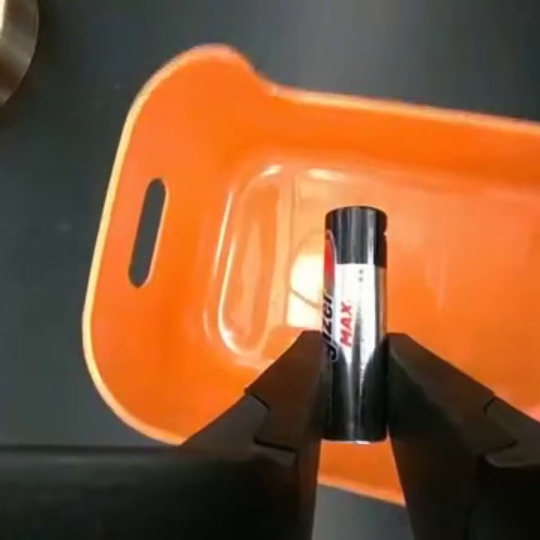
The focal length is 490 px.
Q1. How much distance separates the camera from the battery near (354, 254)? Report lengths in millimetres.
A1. 96 millimetres

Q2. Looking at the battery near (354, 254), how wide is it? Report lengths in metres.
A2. 0.012 metres

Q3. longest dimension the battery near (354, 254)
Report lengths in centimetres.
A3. 4.5 centimetres

